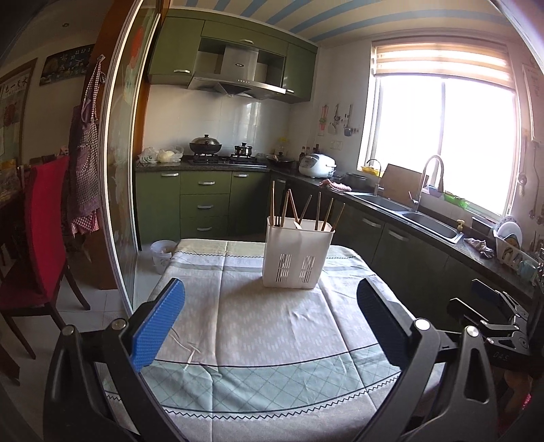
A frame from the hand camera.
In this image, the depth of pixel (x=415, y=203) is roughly 1.15 m.
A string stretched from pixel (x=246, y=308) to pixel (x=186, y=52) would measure 2.05 m.
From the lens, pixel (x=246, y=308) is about 0.40 m away.
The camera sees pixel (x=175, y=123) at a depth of 1.86 m.
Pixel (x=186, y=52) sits 1.29 m from the camera.
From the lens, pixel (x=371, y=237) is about 1.08 m away.
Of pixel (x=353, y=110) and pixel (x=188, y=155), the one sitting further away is pixel (x=188, y=155).
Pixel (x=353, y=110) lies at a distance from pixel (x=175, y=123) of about 1.79 m.
